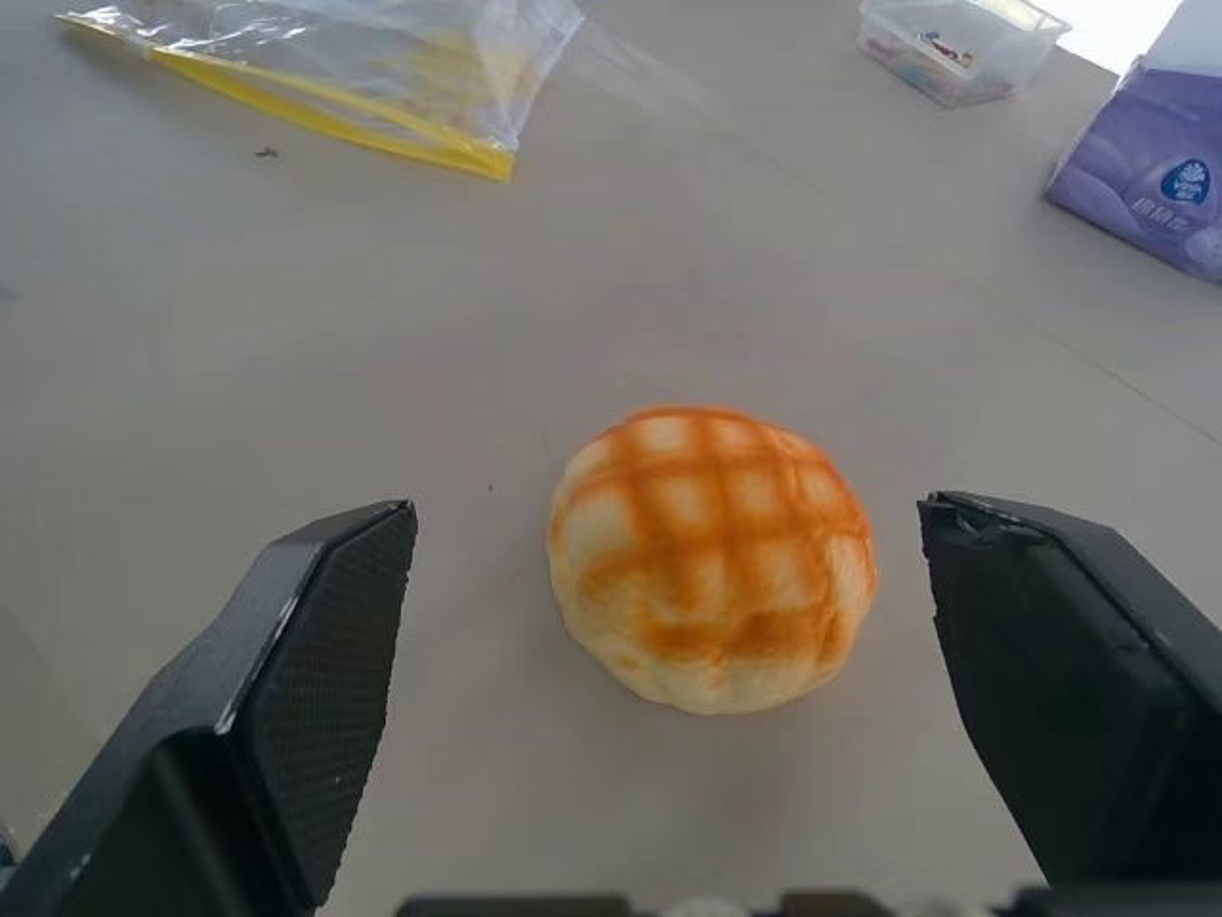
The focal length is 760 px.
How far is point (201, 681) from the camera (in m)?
0.061
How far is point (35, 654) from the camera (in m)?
0.172
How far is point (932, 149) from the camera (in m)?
0.446
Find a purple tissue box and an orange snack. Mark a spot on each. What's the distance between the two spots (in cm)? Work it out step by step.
Purple tissue box: at (1158, 178), depth ≈ 38.4 cm
Orange snack: at (713, 558), depth ≈ 17.1 cm
Offset in the image plane ≈ 31.2 cm
Depth offset = 38.4 − 17.1 = 21.3 cm
Straight-line distance = √(offset in the image plane² + depth offset²) = √(31.2² + 21.3²) = 37.8 cm
